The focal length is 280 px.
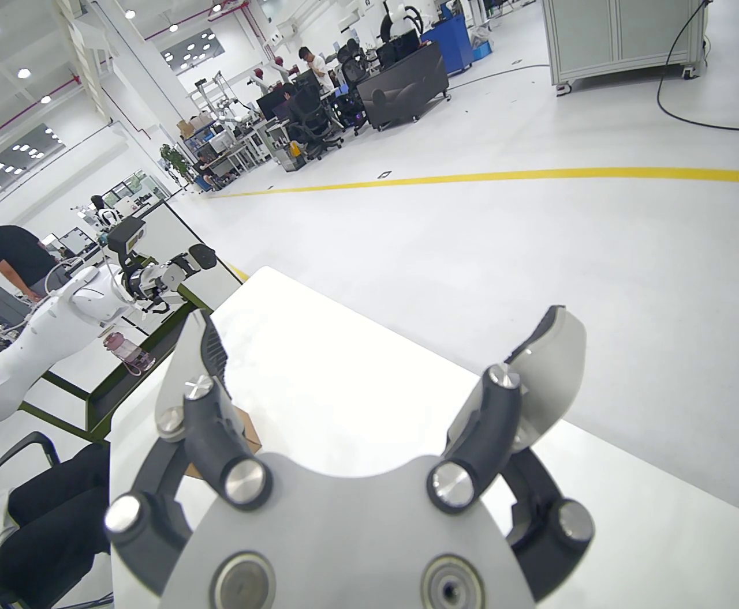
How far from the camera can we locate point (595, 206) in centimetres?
120.8

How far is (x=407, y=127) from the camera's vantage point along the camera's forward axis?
8.350 feet

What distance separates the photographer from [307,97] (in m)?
2.51

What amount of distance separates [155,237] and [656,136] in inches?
107.78

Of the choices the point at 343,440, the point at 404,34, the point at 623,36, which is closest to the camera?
the point at 343,440

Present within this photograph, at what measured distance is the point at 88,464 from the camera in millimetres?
681

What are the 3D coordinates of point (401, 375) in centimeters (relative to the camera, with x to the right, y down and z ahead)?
(4.7, 12.8, 39.3)

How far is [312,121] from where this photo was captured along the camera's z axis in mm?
2664

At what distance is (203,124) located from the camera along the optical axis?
11.372 feet

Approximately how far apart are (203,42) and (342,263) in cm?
447.3

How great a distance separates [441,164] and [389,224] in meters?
0.62

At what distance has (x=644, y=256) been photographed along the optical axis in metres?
0.97

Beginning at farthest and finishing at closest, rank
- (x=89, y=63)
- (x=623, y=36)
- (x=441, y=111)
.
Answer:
(x=89, y=63) → (x=441, y=111) → (x=623, y=36)

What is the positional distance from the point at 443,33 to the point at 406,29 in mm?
684

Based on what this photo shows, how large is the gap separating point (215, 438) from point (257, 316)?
64.8 cm

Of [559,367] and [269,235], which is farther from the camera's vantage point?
[269,235]

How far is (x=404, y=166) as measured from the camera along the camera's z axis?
204.9 cm

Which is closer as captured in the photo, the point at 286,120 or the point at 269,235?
the point at 269,235

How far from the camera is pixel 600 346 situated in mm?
843

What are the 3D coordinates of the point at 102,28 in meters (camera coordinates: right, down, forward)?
(-3.159, -3.031, 2.789)

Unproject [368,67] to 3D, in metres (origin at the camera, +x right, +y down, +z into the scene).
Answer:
(-0.006, -2.034, 2.506)

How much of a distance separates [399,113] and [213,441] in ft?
9.21

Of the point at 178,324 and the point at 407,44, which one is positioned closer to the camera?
the point at 178,324
